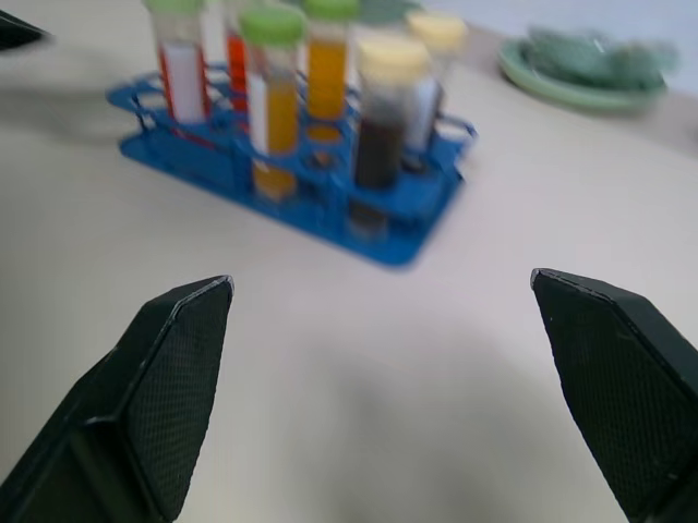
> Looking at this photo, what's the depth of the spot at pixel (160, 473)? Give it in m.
0.065 m
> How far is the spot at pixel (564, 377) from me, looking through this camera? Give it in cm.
8.7 cm
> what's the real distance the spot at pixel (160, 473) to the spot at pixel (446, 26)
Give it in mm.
264 mm
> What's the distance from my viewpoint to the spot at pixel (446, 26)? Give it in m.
0.249 m
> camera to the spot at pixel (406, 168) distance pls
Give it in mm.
272 mm
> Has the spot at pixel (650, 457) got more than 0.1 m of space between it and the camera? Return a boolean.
False
